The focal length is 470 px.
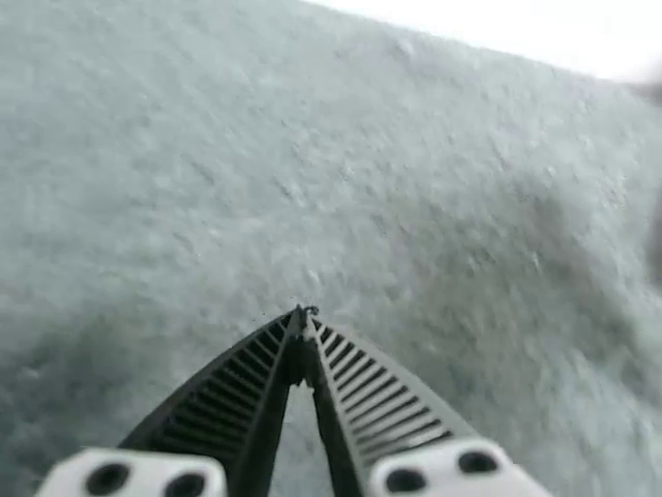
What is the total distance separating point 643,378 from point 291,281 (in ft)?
0.656

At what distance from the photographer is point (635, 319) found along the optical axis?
0.280 metres

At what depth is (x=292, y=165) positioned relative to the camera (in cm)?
26.9

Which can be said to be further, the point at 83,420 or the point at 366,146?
the point at 366,146

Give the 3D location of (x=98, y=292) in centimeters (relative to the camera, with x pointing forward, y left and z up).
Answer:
(19.2, 9.5, -1.8)

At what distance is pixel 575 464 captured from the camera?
21.2 centimetres

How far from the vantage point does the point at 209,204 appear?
23.5 centimetres

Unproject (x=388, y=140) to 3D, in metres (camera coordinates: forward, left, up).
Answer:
(0.310, -0.039, 0.072)

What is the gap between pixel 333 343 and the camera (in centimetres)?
11.6

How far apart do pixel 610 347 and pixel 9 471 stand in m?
0.283

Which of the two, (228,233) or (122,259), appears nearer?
(122,259)

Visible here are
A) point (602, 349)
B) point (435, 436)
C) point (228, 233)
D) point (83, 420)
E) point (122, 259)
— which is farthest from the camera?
point (602, 349)

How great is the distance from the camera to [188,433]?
86mm

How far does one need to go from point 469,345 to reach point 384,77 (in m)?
0.216

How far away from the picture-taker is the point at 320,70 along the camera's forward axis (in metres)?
0.332

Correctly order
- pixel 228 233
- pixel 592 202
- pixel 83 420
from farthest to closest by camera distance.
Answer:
pixel 592 202
pixel 228 233
pixel 83 420

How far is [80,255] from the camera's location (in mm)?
199

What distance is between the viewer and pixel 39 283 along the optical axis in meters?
0.187

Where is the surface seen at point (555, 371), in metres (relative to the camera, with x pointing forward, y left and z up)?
(0.240, -0.116, -0.063)

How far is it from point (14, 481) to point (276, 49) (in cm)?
29.0

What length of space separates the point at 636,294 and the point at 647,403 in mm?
75

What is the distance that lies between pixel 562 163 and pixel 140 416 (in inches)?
13.17

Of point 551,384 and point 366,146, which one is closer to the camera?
point 551,384
